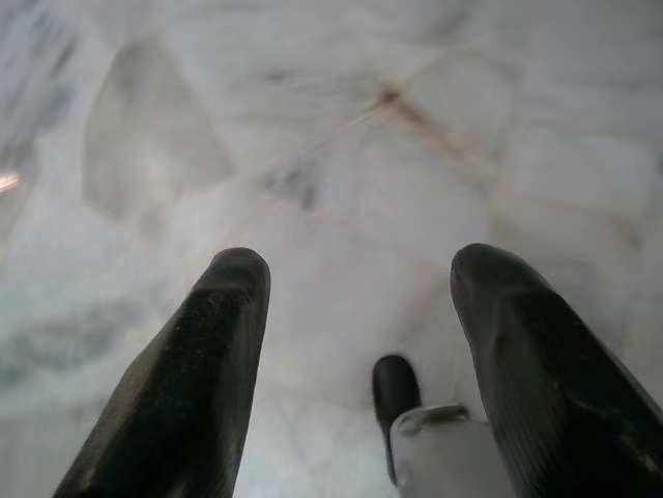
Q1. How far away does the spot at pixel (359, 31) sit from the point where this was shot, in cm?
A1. 83.7 cm

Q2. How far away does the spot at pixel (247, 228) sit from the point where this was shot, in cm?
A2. 73.3 cm

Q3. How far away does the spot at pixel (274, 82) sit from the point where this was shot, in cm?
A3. 82.1 cm

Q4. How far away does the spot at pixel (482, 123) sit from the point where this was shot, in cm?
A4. 79.4 cm

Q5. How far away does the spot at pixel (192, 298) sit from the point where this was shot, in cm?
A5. 7.2 cm

